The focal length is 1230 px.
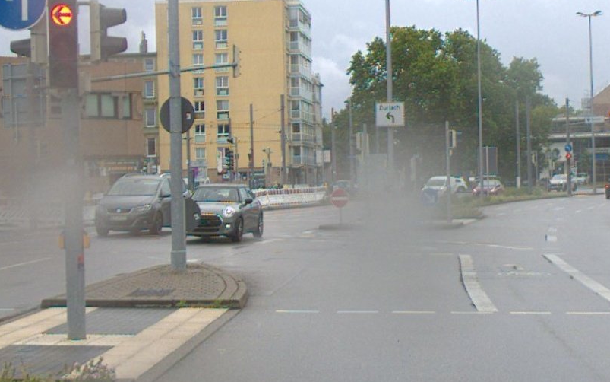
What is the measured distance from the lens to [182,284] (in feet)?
56.9

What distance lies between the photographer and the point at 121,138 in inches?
2554

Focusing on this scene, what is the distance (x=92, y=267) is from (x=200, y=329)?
10022 mm

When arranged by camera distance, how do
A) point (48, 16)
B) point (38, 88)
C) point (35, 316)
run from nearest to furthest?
1. point (48, 16)
2. point (35, 316)
3. point (38, 88)

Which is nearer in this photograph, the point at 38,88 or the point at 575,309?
the point at 575,309

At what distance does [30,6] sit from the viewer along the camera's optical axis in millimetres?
12026

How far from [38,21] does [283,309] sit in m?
4.88

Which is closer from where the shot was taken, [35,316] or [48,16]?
[48,16]

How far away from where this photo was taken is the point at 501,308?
50.4 feet

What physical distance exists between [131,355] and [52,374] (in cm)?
252

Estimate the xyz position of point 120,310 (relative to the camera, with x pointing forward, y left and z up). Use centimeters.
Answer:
(1483, 221, -136)

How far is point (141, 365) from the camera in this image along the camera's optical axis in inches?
412

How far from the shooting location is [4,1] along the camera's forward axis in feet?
39.4

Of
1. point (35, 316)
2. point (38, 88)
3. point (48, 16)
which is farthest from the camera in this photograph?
point (38, 88)

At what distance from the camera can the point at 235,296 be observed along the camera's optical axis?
1549 centimetres

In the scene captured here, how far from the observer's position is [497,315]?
14.3 m

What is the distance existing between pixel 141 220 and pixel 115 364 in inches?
994

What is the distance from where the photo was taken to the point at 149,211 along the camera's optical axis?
3577cm

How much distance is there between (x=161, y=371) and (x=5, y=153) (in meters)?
52.6

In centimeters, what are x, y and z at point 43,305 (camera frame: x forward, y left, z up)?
(1539, 322, -135)

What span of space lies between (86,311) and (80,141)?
49.5 metres

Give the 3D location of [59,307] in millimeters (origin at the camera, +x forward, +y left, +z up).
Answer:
(15172, 2989, -1357)
